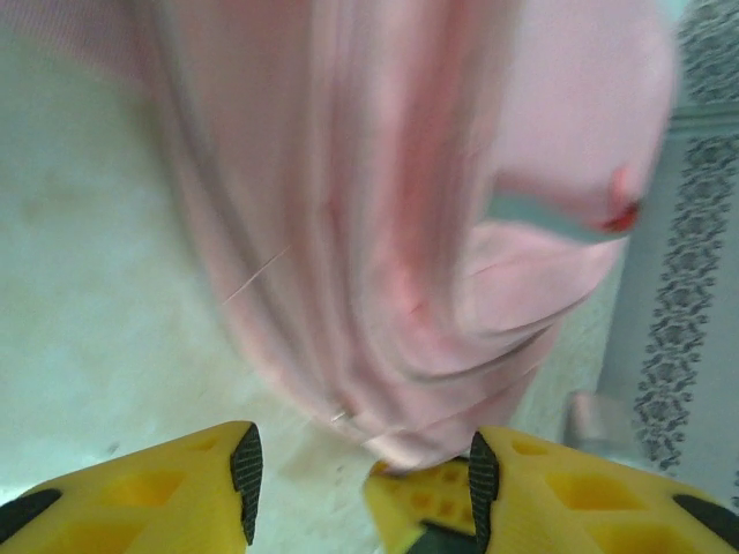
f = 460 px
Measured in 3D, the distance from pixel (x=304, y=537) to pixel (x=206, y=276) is 0.167 m.
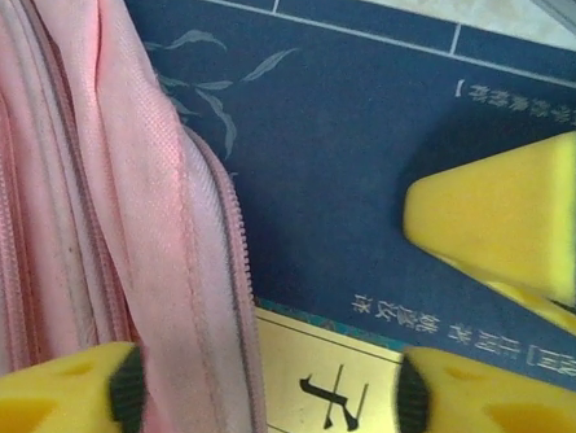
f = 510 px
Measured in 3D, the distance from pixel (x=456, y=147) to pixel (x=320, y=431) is 0.076 m.
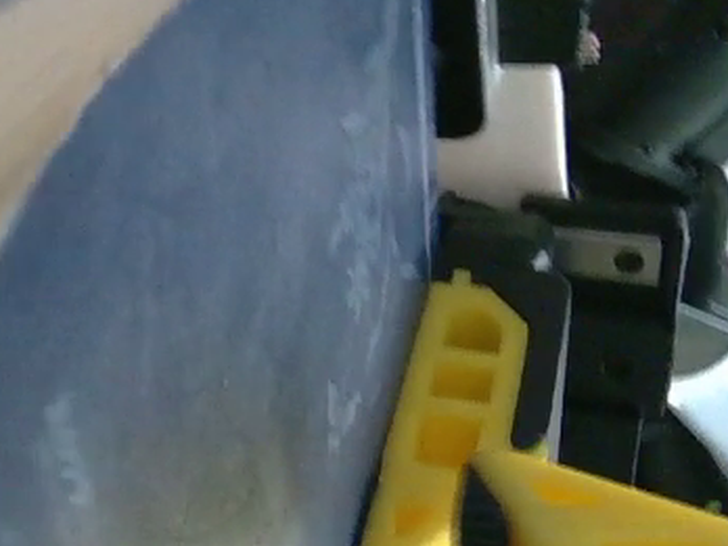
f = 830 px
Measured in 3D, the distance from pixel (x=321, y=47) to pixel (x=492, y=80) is 0.080 m.
